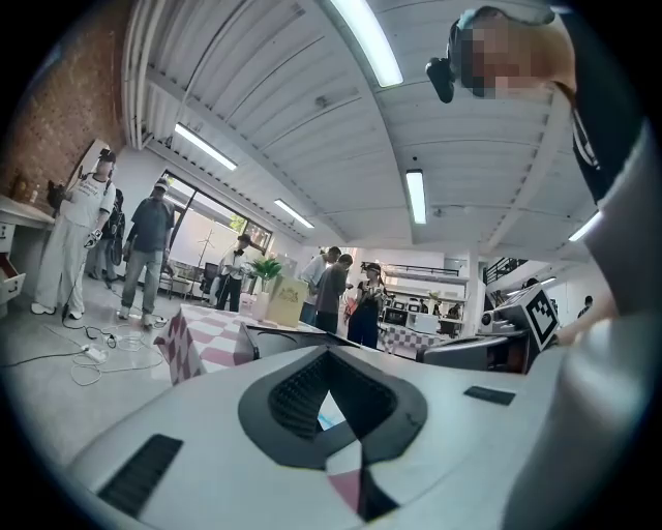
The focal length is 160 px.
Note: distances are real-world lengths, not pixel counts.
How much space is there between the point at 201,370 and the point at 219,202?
4634 millimetres

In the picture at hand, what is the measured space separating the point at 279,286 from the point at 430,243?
4121 millimetres

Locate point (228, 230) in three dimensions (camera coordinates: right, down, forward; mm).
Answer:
(-2792, -898, 3700)

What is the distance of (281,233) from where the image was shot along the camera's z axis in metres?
4.911

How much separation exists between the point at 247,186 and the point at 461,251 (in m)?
5.458

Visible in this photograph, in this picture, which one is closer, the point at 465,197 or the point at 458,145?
the point at 458,145

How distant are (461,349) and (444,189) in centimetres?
285.9

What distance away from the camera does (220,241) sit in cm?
355.4

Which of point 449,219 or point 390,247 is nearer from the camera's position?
point 449,219

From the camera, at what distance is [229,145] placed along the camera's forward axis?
6.775ft

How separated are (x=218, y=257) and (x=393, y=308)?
4.187 metres

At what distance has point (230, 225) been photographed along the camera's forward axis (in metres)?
3.815

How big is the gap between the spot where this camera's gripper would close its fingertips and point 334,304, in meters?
1.752

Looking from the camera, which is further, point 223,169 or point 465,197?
point 223,169

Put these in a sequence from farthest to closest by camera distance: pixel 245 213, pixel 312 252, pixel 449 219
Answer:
pixel 312 252
pixel 245 213
pixel 449 219

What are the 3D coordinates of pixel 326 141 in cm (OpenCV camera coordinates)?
(-8.1, -169.9, 184.2)

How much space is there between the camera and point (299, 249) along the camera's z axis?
17.001 feet

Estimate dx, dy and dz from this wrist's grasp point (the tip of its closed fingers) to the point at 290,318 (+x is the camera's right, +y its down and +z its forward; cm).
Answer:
(-20.7, 20.5, 59.3)

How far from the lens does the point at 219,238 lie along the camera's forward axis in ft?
11.552

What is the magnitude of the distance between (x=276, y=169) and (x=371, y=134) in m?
1.783

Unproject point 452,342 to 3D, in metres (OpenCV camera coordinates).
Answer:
(0.172, 0.112, 0.177)

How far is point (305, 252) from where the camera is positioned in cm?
519.5

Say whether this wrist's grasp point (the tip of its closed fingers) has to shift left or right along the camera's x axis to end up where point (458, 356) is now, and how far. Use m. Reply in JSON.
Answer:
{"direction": "right", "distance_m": 0.131}

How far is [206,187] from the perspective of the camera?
3.074 m

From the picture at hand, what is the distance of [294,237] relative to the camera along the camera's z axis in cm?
508.3

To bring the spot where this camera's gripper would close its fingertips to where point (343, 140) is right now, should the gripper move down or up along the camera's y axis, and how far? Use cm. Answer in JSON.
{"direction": "up", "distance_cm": 170.8}

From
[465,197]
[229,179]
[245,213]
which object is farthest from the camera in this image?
[245,213]
